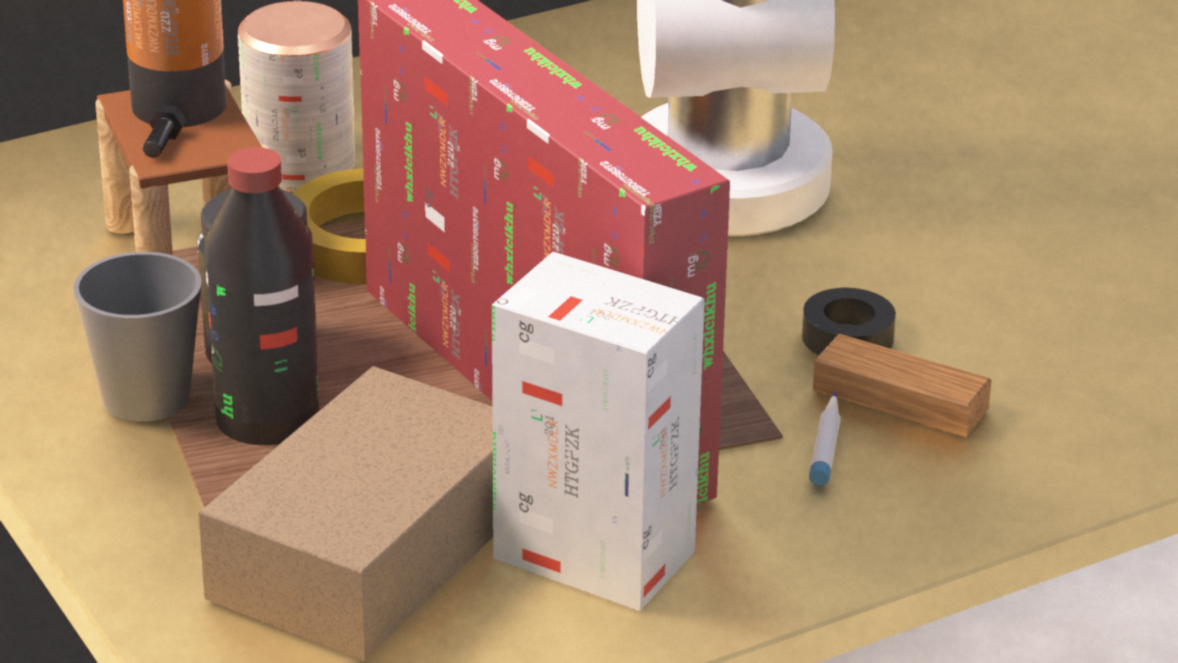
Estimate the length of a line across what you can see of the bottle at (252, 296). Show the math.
Physical size ~ 6.0 cm
Endpoints: (208, 299), (314, 293)
Size in pixels = sqrt((314 - 208)**2 + (299 - 293)**2) = 106 px
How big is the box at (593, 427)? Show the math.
Physical size ~ 18.0 cm
Endpoints: (587, 591), (599, 267)
Size in pixels = sqrt((599 - 587)**2 + (591 - 267)**2) = 324 px
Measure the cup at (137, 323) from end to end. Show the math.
Physical size ~ 10.1 cm
Endpoints: (137, 251), (137, 421)
Size in pixels = 421 - 251 = 170 px
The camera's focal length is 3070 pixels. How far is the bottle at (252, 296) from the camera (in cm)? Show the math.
Distance from the camera = focal length * physical size / size in pixels = 3070 * 6.0 / 106 = 173.8 cm
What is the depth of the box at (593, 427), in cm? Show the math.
Distance from the camera = focal length * physical size / size in pixels = 3070 * 18.0 / 324 = 170.6 cm
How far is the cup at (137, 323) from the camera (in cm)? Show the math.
Distance from the camera = focal length * physical size / size in pixels = 3070 * 10.1 / 170 = 182.4 cm
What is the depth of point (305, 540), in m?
1.618
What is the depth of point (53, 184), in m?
2.056
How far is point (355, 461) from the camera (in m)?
1.680
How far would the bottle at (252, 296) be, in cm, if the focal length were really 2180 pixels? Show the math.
Distance from the camera = focal length * physical size / size in pixels = 2180 * 6.0 / 106 = 123.4 cm
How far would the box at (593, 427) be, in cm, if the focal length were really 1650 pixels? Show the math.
Distance from the camera = focal length * physical size / size in pixels = 1650 * 18.0 / 324 = 91.7 cm
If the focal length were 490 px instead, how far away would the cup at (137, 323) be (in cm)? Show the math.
Distance from the camera = focal length * physical size / size in pixels = 490 * 10.1 / 170 = 29.1 cm
